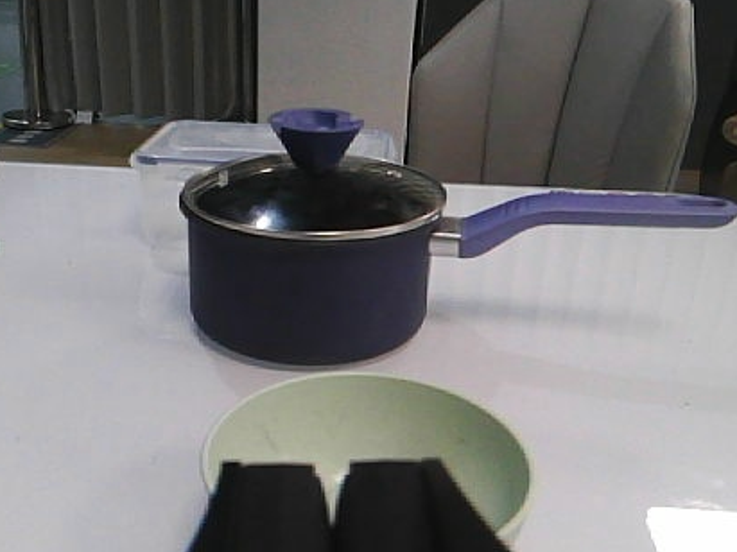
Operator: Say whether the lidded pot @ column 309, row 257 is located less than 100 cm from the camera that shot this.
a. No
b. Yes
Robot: b
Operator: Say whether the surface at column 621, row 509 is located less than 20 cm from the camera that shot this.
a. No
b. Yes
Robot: a
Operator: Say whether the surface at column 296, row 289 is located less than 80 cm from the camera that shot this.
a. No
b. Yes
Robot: b
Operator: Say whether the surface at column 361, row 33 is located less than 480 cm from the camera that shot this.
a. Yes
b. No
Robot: a
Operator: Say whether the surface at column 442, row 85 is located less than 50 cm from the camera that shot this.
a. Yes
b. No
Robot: b
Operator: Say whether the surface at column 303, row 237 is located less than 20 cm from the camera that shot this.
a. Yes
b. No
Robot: b
